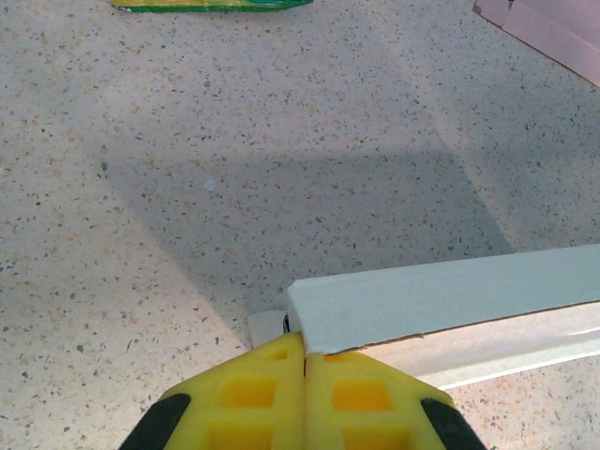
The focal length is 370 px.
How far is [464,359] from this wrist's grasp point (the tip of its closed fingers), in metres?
0.051

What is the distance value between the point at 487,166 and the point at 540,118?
0.241 ft

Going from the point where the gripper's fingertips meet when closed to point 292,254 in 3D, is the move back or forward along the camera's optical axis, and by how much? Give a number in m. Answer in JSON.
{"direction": "forward", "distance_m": 0.139}

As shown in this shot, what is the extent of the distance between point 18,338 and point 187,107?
0.164 metres

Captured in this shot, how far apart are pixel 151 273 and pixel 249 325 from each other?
2.56 inches

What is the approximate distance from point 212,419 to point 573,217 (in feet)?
1.061

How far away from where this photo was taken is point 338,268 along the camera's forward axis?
0.236 m

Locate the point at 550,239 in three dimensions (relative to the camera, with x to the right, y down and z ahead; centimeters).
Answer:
(19.1, 1.1, 27.5)

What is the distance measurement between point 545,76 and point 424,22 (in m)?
0.116

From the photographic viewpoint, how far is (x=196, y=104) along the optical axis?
24.0 centimetres

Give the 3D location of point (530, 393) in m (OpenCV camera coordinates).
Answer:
(0.156, 0.115, 0.245)

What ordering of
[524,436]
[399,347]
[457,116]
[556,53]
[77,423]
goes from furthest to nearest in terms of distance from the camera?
[556,53], [457,116], [524,436], [77,423], [399,347]

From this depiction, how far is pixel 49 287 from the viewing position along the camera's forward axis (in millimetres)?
200

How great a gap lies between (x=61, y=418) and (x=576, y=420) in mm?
321

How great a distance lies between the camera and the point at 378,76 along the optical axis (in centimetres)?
27.4

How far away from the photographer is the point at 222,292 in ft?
0.716

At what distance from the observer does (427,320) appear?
0.096 meters

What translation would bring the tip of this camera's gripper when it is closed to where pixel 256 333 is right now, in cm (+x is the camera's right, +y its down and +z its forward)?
(-2.6, 2.8, 11.7)

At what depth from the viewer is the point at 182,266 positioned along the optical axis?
0.711ft

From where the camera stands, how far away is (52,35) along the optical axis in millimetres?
230

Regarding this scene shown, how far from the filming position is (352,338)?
0.088 meters

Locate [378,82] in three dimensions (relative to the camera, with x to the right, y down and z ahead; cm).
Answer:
(5.9, -10.6, 27.3)

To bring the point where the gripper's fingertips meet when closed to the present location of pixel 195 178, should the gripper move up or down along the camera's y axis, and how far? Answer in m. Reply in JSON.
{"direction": "up", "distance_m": 0.063}

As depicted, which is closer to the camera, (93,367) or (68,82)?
(93,367)

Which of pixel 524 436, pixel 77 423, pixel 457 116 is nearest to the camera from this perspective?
pixel 77 423

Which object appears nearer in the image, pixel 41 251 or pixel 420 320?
pixel 420 320

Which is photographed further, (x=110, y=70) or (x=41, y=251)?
(x=110, y=70)
